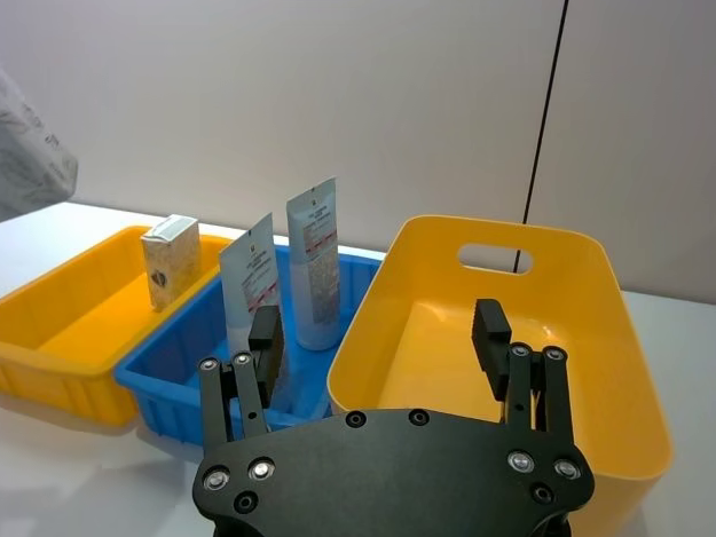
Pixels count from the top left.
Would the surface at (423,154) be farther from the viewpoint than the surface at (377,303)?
Yep
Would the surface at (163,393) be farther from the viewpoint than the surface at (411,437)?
Yep
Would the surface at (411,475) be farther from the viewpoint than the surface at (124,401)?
Nope
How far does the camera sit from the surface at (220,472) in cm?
11.0 cm
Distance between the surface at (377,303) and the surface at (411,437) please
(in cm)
28.1 cm
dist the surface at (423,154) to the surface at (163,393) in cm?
41.9 cm
